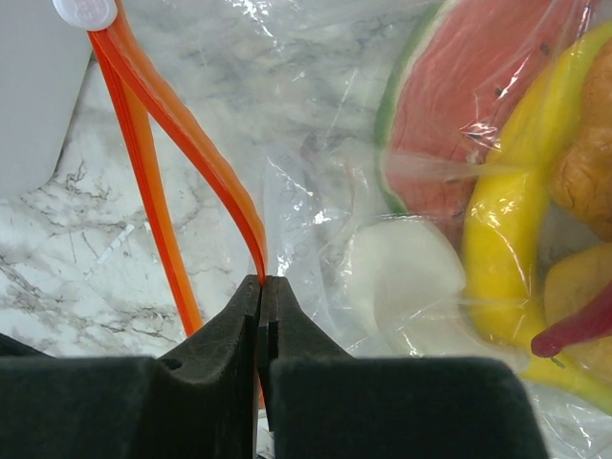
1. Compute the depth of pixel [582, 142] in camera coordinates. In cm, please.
About 15.6 cm
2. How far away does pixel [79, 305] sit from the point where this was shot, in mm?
About 375 mm
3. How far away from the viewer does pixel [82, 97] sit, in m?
About 0.302 m
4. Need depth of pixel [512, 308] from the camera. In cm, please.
About 19.3 cm
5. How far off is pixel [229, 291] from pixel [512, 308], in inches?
About 7.2 in
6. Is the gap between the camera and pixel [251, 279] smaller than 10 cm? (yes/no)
No
